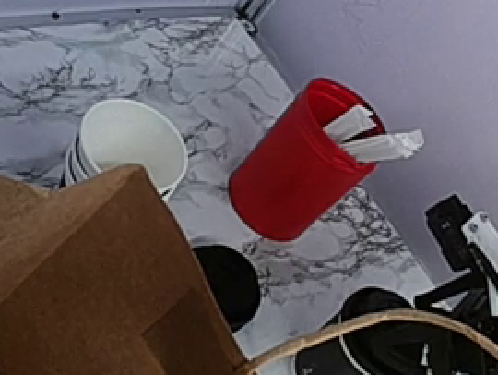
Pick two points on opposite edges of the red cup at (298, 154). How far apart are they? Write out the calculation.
Physical span: about 9.7 cm
Edge pixels: (272, 128), (340, 196)
Span in pixels = sqrt((340 - 272)^2 + (196 - 128)^2) = 96 px
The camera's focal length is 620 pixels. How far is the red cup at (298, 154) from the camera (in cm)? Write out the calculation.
Distance = focal length * physical span / span in pixels = 620 * 9.7 / 96 = 62.6 cm
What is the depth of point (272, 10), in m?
0.985
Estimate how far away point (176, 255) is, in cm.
23.4
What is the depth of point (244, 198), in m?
0.668
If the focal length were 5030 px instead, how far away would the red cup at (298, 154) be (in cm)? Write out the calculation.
Distance = focal length * physical span / span in pixels = 5030 * 9.7 / 96 = 508.2 cm
